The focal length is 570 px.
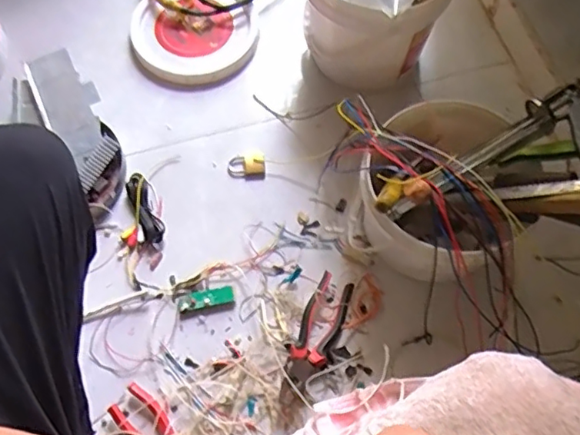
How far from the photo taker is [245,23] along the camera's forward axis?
1.044 meters

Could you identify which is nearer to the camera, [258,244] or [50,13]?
[258,244]

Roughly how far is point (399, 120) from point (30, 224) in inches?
20.73

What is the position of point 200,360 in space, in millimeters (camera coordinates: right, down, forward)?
(-126, 201, 804)

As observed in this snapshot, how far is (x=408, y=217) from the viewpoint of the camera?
828 mm

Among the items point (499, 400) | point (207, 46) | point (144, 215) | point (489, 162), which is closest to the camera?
point (499, 400)

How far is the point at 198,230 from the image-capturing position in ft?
2.912

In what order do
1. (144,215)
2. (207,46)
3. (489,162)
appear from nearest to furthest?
1. (489,162)
2. (144,215)
3. (207,46)

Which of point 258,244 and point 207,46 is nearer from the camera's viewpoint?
point 258,244

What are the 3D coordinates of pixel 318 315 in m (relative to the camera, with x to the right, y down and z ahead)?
(0.042, 0.142, 0.829)

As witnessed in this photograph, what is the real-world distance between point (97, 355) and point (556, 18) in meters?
0.868

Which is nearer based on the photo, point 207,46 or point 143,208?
point 143,208

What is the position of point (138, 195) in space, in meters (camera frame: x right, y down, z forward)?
(-0.236, -0.034, 0.894)

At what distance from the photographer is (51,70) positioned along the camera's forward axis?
3.133 ft

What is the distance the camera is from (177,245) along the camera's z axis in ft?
2.858

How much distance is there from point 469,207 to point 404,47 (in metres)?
0.283

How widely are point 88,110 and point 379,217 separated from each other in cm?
52.2

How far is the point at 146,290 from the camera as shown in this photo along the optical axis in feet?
2.748

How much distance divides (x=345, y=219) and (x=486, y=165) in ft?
0.748

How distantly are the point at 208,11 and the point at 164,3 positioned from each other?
0.082 meters

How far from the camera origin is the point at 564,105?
28.67 inches

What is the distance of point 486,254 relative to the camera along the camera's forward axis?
0.719 metres

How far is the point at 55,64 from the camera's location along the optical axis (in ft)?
3.156
